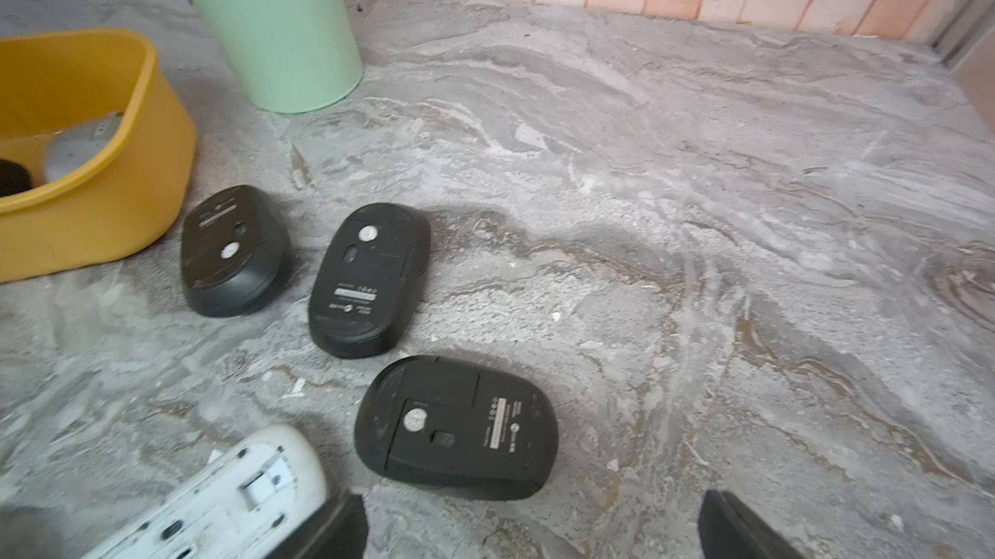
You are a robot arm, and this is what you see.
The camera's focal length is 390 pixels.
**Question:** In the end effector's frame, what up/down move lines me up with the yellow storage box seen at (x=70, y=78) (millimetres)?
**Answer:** 87mm up

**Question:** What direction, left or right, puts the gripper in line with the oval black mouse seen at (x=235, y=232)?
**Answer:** Left

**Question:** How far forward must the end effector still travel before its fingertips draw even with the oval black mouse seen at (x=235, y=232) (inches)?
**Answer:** 6.4in

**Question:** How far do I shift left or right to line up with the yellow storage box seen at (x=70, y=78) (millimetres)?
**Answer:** 346mm left

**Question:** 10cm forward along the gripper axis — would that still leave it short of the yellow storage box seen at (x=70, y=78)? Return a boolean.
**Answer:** True

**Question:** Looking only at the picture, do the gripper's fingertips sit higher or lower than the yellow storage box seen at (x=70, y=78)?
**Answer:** Lower

